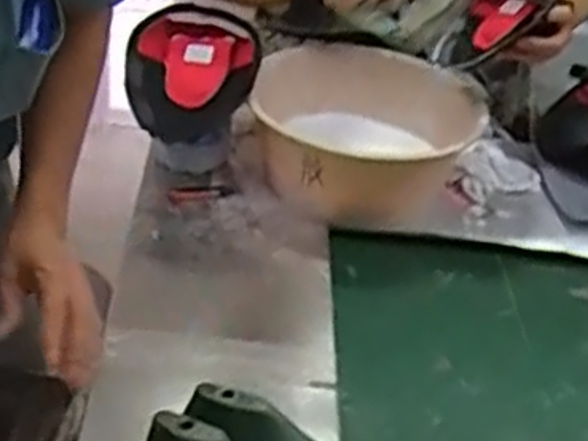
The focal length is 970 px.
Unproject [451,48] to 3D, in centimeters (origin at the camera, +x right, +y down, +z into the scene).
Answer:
(19.9, -21.8, 124.2)

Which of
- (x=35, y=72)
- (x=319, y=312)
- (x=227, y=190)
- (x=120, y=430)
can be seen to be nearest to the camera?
(x=35, y=72)

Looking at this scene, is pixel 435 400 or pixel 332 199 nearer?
pixel 435 400

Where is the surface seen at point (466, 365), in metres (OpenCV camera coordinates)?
(0.186, 0.157, 1.073)

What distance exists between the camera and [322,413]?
969 mm

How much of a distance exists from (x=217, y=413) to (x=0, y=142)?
0.31 m

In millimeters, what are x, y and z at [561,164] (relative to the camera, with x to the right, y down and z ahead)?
(357, -75, 1323)

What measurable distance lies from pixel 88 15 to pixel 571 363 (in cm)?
65.2

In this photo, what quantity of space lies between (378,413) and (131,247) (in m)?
0.35

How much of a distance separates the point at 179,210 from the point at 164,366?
0.26m

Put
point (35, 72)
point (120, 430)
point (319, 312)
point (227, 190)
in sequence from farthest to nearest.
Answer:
point (227, 190) > point (319, 312) > point (120, 430) > point (35, 72)

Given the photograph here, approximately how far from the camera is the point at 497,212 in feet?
4.21

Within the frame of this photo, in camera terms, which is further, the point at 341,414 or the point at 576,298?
the point at 576,298

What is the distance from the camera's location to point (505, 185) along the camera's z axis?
1.32 meters

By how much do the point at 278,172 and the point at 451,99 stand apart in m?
0.26

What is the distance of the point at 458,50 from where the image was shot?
1241mm

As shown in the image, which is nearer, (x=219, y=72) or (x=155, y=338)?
(x=155, y=338)

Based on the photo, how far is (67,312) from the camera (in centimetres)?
77.4

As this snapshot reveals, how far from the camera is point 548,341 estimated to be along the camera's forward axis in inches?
44.60

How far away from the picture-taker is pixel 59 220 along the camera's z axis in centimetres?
84.6

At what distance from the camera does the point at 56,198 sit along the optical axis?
0.84 meters

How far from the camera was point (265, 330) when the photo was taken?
3.769ft

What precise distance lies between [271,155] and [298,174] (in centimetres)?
5.1
